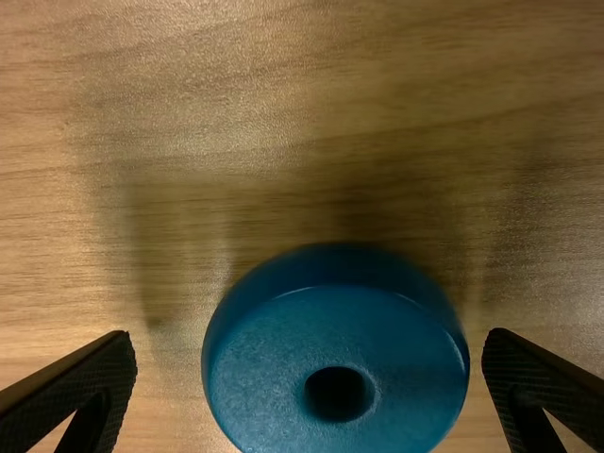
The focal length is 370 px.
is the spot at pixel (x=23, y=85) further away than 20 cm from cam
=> nope
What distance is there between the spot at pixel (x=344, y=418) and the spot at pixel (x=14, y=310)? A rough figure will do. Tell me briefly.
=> ~9 cm
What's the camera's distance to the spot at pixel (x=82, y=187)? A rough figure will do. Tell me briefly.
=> It's roughly 9 cm from the lens.
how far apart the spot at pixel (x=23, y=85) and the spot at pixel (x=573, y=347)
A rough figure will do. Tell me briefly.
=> 15 cm or so.
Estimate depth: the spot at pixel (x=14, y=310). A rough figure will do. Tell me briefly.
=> Depth: 10 cm.
